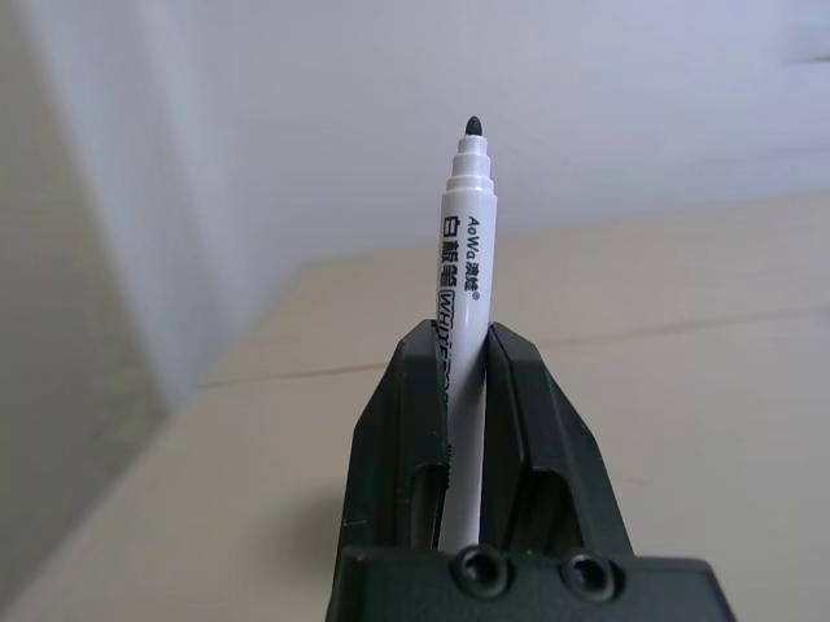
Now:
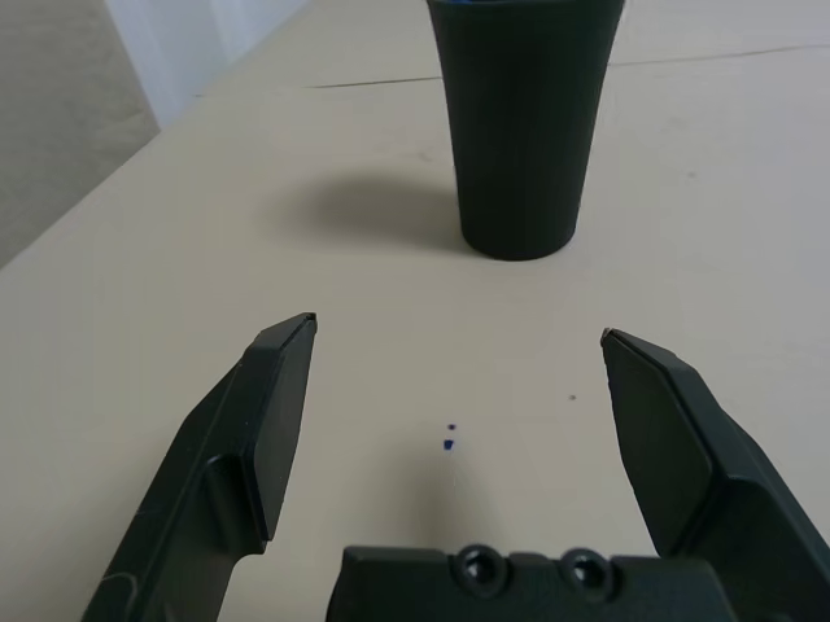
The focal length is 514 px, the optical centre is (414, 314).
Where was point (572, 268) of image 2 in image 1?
hidden
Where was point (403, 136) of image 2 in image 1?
hidden
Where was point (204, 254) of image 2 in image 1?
[194, 582]
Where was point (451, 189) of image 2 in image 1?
hidden
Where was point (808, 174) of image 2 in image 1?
[753, 472]
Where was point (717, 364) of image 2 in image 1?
out of view
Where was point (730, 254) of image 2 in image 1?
hidden
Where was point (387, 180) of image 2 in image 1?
hidden
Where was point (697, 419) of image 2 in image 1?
on the gripper
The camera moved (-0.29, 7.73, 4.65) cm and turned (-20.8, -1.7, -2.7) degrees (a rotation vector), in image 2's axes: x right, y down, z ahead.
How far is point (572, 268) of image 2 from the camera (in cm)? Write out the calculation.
Same point in image 1: hidden, so can't triangulate
Depth ≈ 28.0 cm
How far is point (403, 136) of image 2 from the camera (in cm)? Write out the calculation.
Same point in image 1: hidden, so can't triangulate
Depth ≈ 41.2 cm
